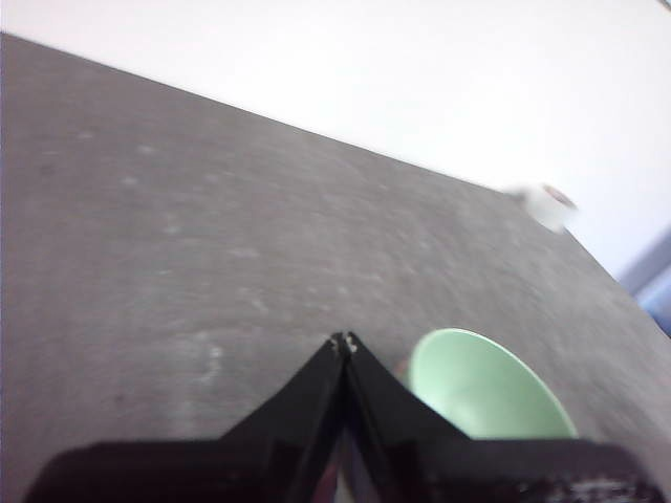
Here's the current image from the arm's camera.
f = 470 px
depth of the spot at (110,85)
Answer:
26.1 inches
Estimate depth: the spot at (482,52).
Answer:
34.6 inches
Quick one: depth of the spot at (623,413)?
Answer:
25.9 inches
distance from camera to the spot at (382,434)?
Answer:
3.2 inches
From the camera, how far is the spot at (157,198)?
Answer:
20.7 inches
